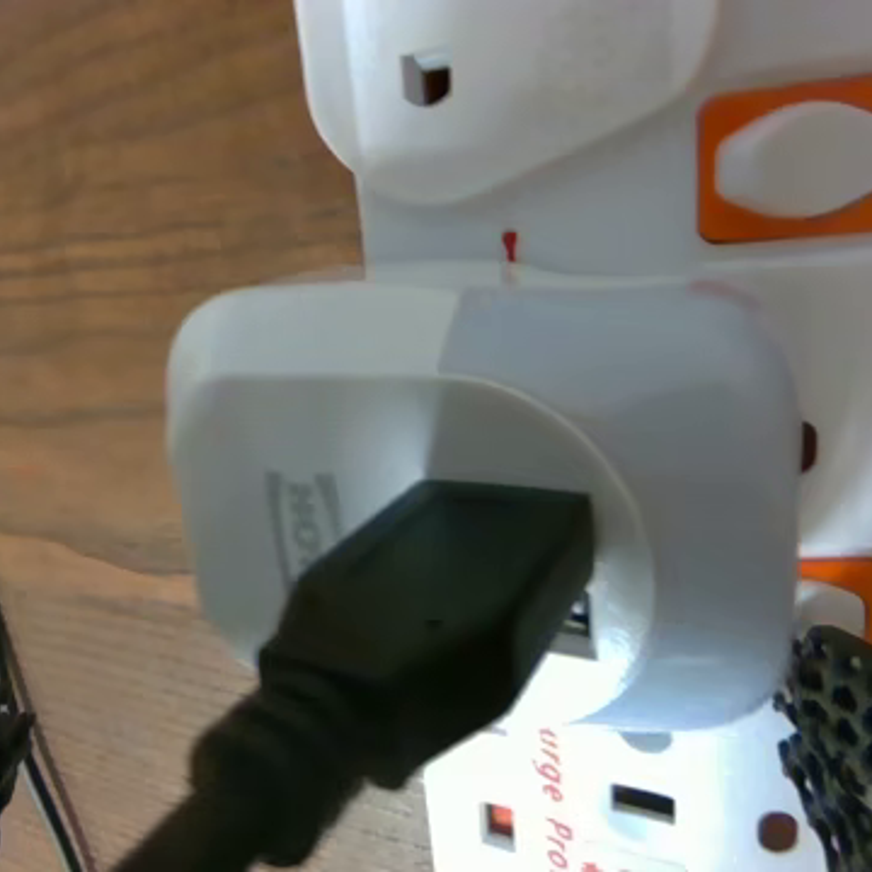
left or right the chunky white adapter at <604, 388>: Right
